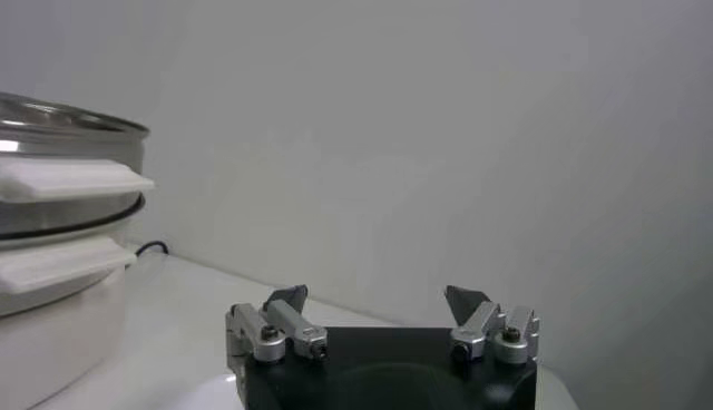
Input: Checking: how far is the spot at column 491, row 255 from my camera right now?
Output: roughly 19.6 inches
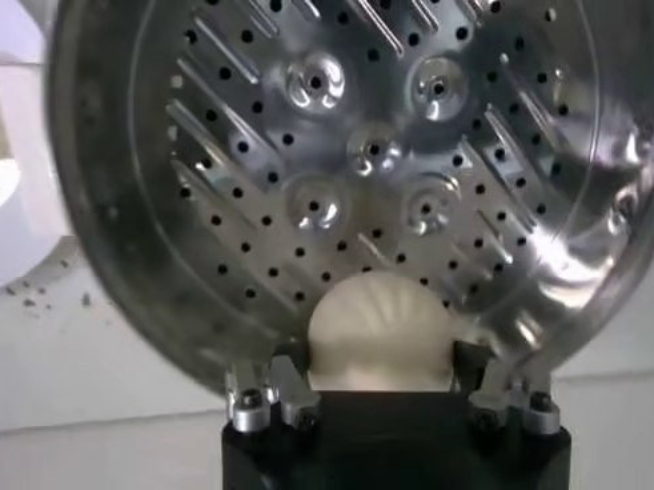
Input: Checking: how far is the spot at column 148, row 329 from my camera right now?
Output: roughly 8.7 inches
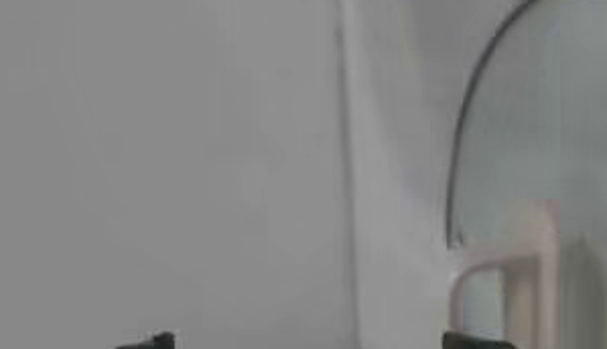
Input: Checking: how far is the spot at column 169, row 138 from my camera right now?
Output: roughly 24.2 inches
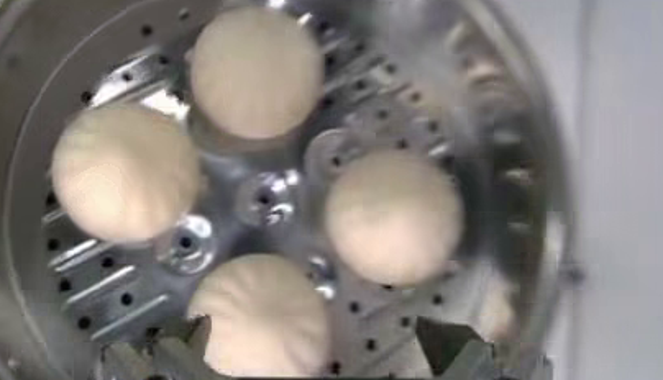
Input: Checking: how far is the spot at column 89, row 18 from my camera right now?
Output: roughly 11.6 inches
